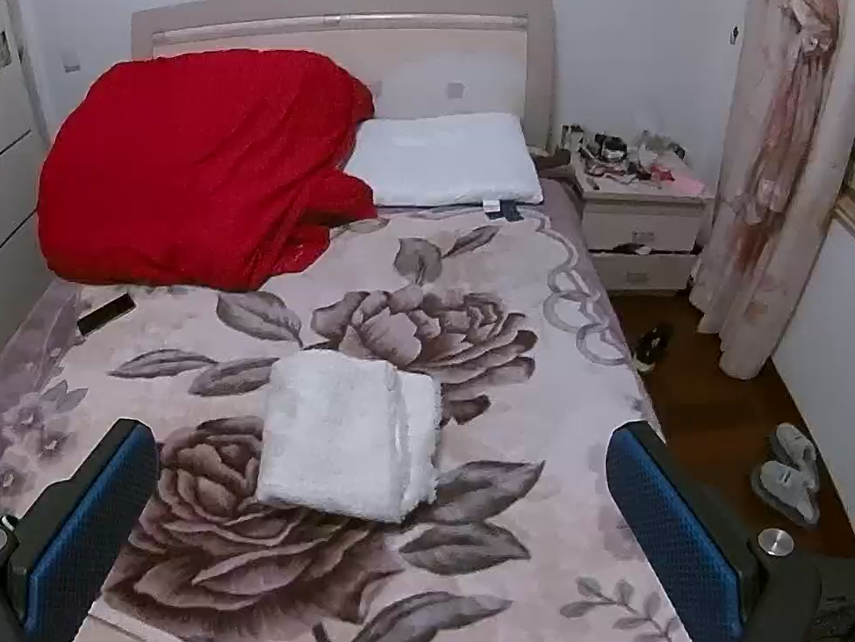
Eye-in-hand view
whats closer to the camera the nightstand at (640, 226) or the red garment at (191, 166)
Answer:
the red garment
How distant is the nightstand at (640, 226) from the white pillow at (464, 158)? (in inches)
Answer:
24.3 in
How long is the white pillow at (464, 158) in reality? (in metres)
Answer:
0.520 m
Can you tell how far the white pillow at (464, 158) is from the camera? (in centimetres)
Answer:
150.5 cm
